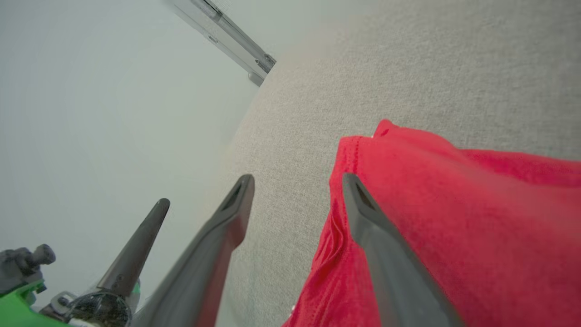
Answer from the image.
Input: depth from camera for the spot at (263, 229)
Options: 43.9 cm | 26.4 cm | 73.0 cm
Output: 26.4 cm
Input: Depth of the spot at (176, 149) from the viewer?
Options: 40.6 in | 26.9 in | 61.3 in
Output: 26.9 in
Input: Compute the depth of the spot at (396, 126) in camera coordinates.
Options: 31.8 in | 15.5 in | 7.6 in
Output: 7.6 in
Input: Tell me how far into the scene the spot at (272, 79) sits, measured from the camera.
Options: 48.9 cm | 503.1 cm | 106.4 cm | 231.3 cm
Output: 48.9 cm
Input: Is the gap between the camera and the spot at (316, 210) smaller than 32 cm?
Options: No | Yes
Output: Yes
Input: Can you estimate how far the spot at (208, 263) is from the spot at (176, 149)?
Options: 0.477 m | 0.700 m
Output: 0.700 m
